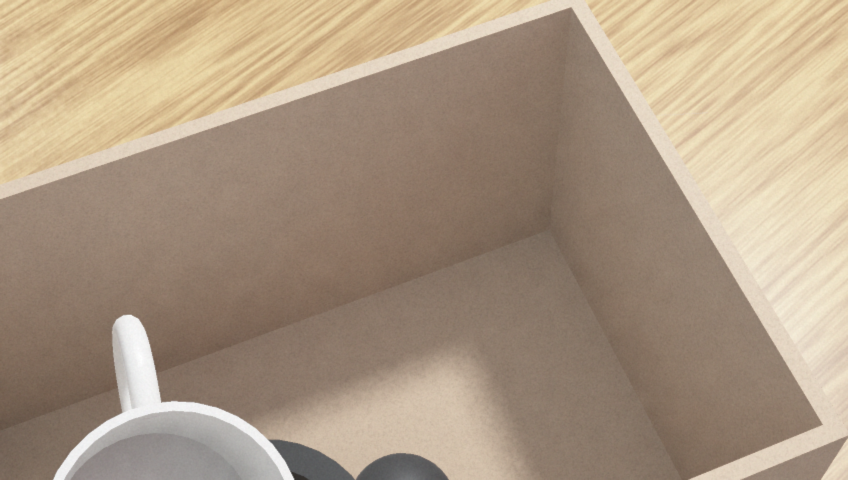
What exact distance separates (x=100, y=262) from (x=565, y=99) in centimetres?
20.3

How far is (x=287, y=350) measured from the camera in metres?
0.63

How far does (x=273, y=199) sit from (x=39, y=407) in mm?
161

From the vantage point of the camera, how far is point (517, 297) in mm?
637

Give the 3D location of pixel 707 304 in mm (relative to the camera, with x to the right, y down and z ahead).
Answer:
(103, 23, 482)

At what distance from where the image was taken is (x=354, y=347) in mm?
626

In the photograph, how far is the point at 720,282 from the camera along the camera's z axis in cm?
46.3

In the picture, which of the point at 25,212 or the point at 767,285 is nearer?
the point at 25,212

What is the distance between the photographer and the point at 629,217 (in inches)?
20.95

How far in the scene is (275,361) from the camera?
62.3cm

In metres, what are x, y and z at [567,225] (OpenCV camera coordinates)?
(0.067, -0.007, 0.622)

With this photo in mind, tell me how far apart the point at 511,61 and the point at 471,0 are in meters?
0.22

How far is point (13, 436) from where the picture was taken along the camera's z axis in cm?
60.8

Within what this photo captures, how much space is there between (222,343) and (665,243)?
22.7 centimetres

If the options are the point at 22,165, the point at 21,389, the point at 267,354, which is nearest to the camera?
the point at 21,389

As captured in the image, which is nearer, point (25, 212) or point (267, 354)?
point (25, 212)

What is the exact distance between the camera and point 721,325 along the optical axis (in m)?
0.48
